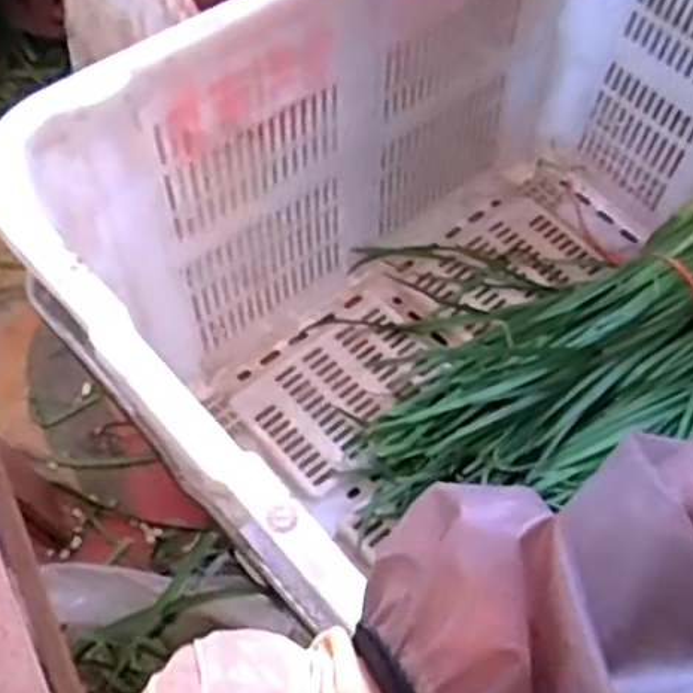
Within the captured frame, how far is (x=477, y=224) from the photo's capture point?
3.334ft

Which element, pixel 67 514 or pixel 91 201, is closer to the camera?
pixel 91 201

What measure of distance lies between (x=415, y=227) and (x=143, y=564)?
0.451 m

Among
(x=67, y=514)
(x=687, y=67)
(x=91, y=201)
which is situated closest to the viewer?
(x=91, y=201)

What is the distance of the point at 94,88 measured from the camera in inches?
23.62

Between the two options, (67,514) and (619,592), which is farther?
(67,514)

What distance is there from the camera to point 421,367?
89.7cm

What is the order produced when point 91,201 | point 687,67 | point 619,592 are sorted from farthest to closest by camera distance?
1. point 687,67
2. point 91,201
3. point 619,592

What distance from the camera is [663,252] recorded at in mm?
884

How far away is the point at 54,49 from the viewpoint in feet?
3.572

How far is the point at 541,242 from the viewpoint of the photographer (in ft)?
3.270

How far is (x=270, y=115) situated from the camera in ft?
2.406

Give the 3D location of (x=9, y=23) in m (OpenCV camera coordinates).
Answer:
(-0.410, -0.393, 1.125)

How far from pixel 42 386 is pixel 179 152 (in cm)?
31.9

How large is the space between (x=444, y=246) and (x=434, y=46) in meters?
0.228

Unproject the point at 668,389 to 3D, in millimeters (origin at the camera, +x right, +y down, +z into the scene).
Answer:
(290, 40, 816)

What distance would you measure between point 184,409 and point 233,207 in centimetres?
33.8

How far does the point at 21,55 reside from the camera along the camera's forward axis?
109.9cm

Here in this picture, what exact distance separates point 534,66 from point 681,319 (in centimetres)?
32.0

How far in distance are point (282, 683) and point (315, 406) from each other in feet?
1.930

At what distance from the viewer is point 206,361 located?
89.1cm

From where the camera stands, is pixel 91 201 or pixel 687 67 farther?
pixel 687 67

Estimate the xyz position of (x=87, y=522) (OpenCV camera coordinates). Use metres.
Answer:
(-0.233, 0.159, 0.816)
